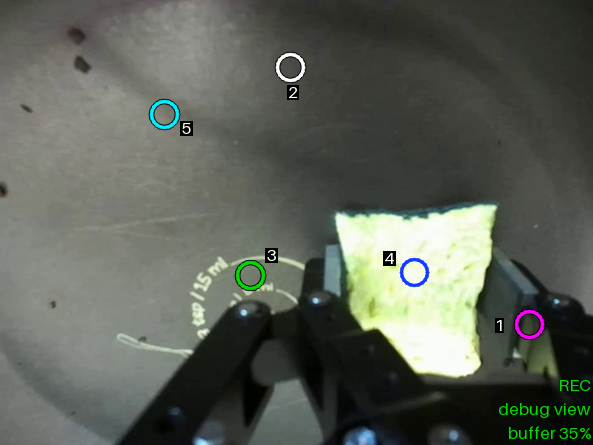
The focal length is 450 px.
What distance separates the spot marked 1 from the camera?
12.1 centimetres
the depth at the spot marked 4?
14.6 centimetres
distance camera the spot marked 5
14.5 centimetres
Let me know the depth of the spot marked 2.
13.6 centimetres
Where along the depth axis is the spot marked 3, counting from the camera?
17.5 centimetres
